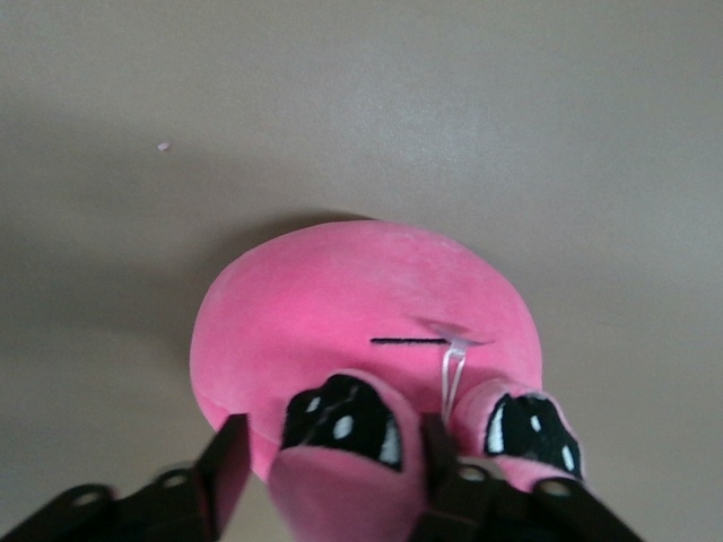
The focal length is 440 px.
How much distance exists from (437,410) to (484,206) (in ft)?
0.557

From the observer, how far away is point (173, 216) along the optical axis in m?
0.255

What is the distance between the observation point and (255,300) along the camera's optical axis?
186 mm

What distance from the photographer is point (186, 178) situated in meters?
0.251

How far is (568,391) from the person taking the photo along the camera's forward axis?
13.76 inches

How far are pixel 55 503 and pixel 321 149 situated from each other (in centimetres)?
20.9

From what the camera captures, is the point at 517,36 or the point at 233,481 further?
the point at 517,36

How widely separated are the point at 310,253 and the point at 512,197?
0.161 meters

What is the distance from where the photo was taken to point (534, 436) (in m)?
0.143

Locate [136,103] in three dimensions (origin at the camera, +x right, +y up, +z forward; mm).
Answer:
(-124, 92, 235)

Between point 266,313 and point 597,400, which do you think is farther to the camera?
point 597,400

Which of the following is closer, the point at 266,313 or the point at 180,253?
the point at 266,313

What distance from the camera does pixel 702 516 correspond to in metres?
0.427

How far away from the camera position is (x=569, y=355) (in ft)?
1.115

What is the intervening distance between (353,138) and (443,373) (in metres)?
0.158

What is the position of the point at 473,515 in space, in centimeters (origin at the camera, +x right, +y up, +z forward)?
(2.3, -5.2, 9.2)

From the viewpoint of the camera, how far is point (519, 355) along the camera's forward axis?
188 mm
